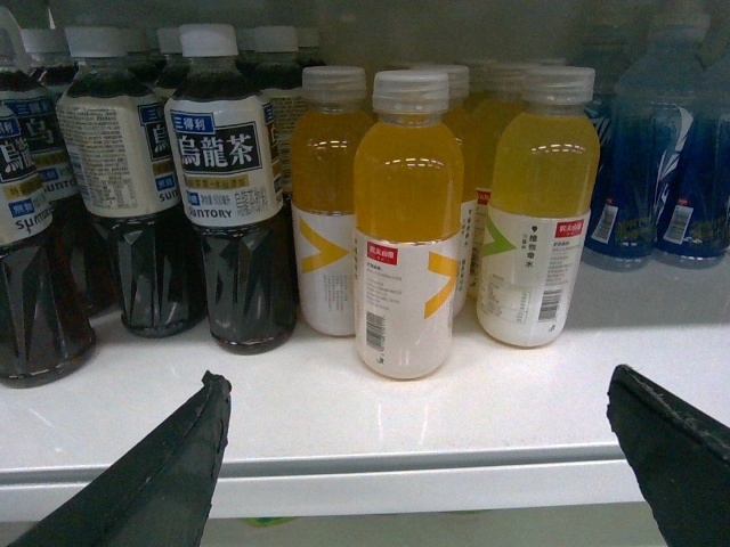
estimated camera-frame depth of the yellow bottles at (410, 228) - 24.9 cm.
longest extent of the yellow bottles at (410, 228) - 18.1 cm.
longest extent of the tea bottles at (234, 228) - 20.2 cm.
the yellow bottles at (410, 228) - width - 6.0 cm.
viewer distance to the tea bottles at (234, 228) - 27.8 cm.
